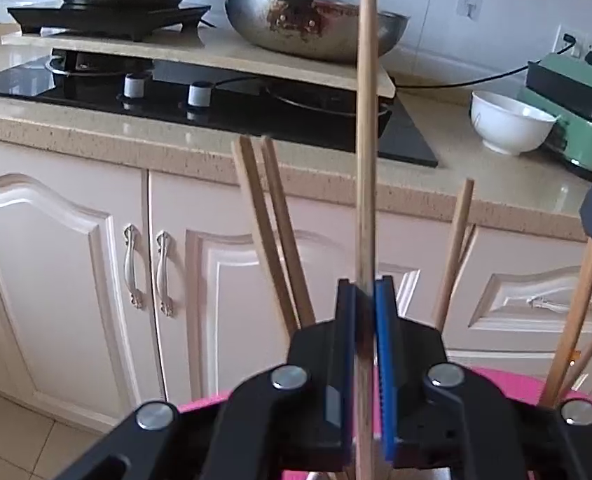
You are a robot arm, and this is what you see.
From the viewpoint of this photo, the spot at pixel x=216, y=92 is 25.6 inches away.
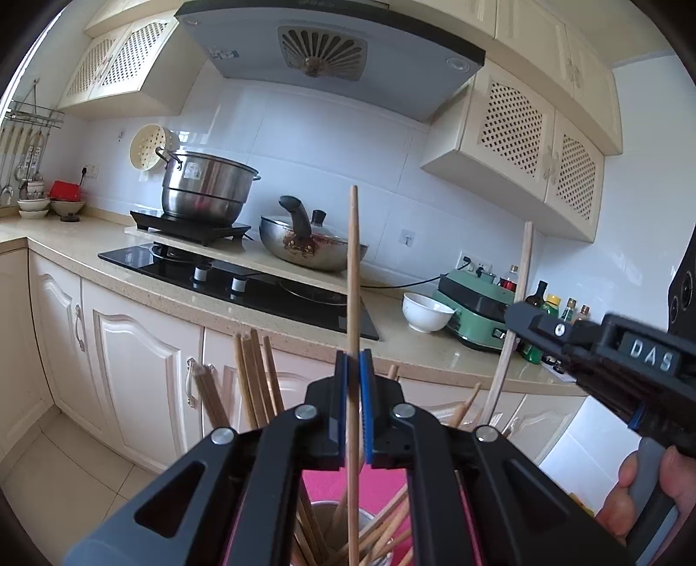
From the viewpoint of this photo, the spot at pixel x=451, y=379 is 20.9 inches away.
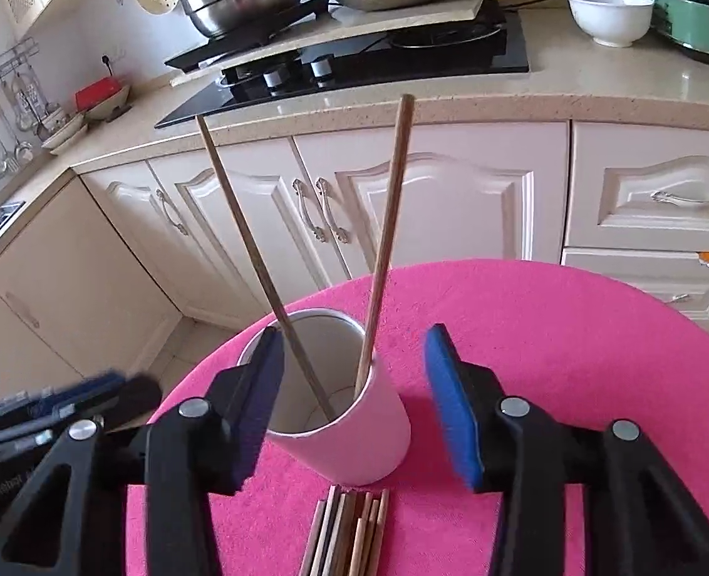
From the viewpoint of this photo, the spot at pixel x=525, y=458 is 2.6 inches away.
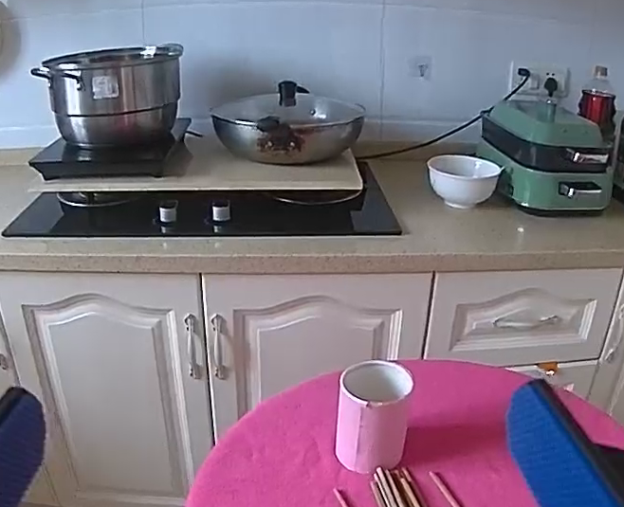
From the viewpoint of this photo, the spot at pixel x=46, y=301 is 39.0 inches away.
